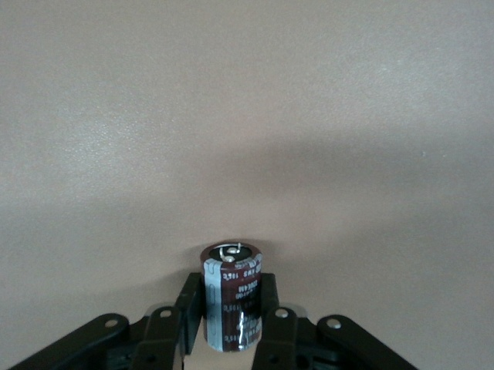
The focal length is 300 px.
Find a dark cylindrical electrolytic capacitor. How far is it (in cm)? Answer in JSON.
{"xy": [230, 264], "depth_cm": 13.8}
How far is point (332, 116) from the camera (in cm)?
16.4
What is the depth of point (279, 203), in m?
0.168
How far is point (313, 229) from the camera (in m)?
0.171
